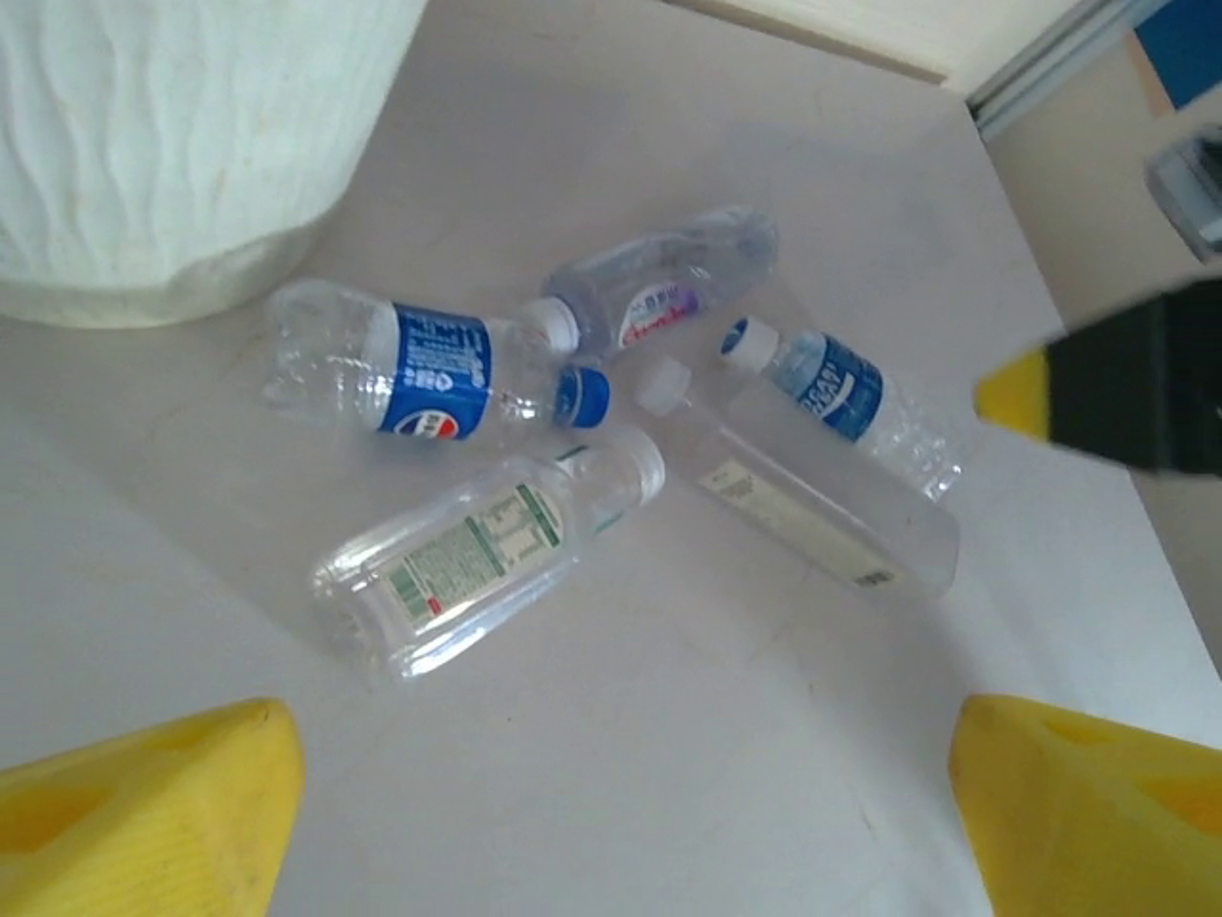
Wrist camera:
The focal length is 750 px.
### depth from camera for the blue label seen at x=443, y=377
~312 millimeters

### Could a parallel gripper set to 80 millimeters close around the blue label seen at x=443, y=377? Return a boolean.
True

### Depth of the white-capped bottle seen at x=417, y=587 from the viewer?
~271 millimeters

